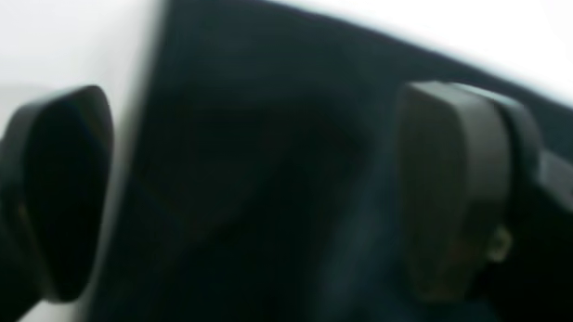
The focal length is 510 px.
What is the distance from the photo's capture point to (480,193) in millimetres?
77

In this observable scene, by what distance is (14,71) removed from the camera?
0.129 metres

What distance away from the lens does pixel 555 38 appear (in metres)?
0.157

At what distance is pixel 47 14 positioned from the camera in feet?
0.433

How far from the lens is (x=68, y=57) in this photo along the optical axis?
0.132m

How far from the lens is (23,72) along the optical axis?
13.0cm

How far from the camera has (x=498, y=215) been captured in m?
0.078
